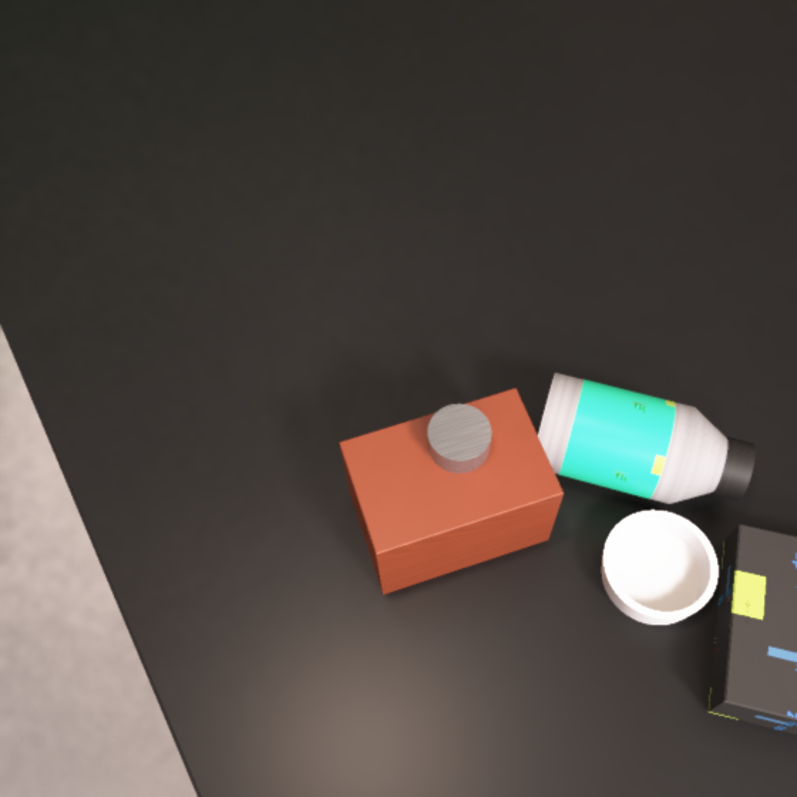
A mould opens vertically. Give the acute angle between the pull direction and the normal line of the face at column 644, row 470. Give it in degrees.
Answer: ~56°
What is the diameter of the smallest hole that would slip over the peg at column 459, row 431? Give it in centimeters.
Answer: ~3 cm
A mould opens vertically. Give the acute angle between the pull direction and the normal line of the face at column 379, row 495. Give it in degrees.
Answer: ~0°
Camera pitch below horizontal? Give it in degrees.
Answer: ~61°
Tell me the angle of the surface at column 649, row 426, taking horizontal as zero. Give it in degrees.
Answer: ~5°
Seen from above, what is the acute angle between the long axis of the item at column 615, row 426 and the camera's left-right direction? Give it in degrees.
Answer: ~18°
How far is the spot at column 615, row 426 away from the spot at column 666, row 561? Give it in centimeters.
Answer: ~8 cm
